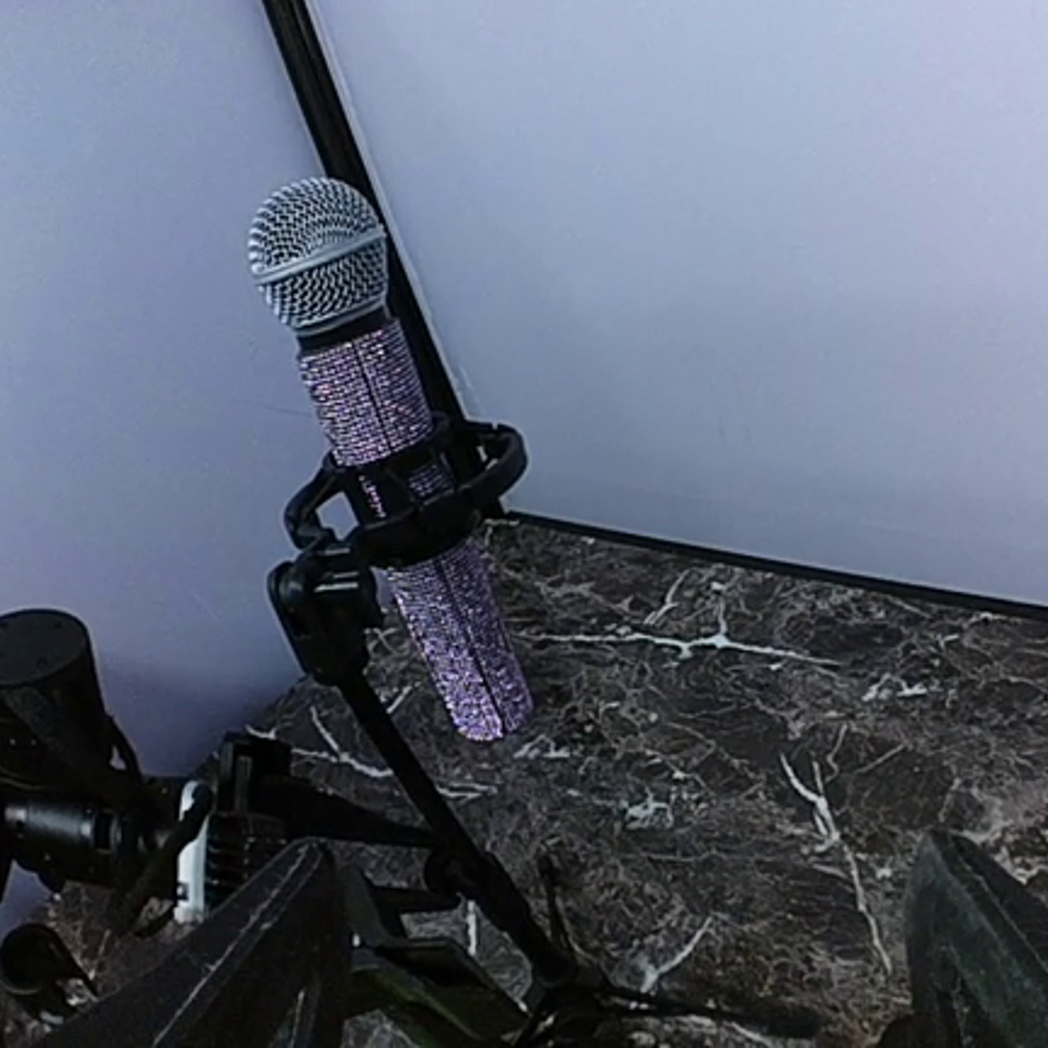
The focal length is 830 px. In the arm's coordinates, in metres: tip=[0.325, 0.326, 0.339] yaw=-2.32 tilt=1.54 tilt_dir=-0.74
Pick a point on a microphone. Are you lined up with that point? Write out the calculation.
Microphone: pixel (316, 236)
Where the gripper would land if lowered vertically: below the picture
Offset right in the picture ≈ -0.092 m
Offset up in the picture ≈ 0.208 m
Picture right, in the arm's axes = (cos(yaw), sin(yaw)) = (cos(-2.32), sin(-2.32)) = (-0.681, -0.732)
Picture up, in the arm's axes = (-sin(yaw), cos(yaw)) = (0.732, -0.681)
Move = offset right * picture right + offset up * picture up = -0.092 * (-0.681, -0.732) + 0.208 * (0.732, -0.681) = (0.215, -0.074) m
New position = tip + move = (0.325, 0.326) + (0.215, -0.074) = (0.540, 0.252) m
Distance to move = sqrt(0.215^2 + (-0.074)^2) = 0.227 m
Lined up (within 0.02 m)? 0.227 >= 0.02, so no
